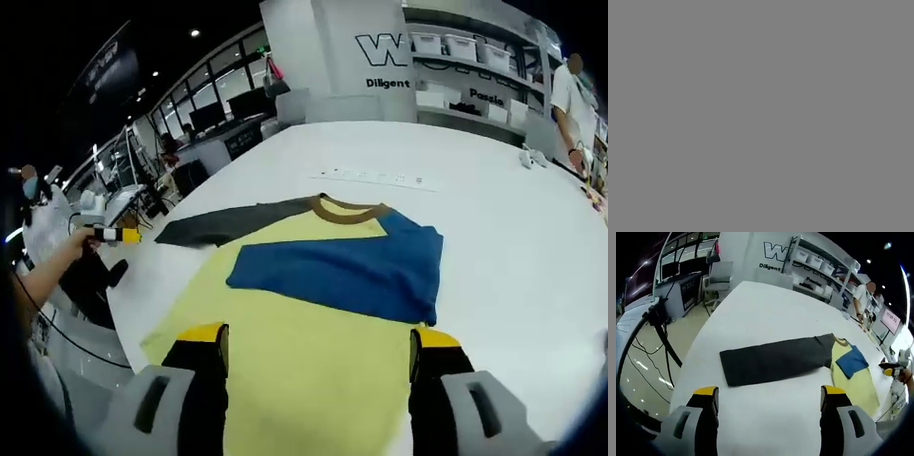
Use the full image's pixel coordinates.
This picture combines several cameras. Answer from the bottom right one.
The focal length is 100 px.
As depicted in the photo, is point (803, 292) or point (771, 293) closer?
point (771, 293)

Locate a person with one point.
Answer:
(862, 297)

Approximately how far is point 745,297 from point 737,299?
62mm

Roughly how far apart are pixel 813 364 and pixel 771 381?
0.125m

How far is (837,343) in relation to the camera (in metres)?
0.370

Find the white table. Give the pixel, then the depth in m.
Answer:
(770, 316), 0.384 m

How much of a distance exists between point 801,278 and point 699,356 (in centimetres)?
247.2

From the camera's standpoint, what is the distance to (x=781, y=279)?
89.8 cm

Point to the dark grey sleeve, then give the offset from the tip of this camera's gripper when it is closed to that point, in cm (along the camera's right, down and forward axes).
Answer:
(774,360), offset (2.0, -1.1, 10.9)

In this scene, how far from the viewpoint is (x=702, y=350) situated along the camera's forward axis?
20.8 centimetres

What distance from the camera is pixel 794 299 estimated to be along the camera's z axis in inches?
25.82

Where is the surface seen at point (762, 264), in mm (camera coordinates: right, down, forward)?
(-115, -1936, 1834)

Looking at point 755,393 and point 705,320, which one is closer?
point 755,393

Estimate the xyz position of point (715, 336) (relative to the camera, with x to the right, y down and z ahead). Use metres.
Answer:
(-0.143, -0.020, 0.248)

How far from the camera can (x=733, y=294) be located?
486mm

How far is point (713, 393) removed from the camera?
83 millimetres

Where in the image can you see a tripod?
(660, 325)

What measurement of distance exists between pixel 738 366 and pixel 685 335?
148.9 centimetres

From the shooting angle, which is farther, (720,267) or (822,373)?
(720,267)

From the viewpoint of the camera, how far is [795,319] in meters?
0.413

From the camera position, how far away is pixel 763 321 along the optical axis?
0.347 metres
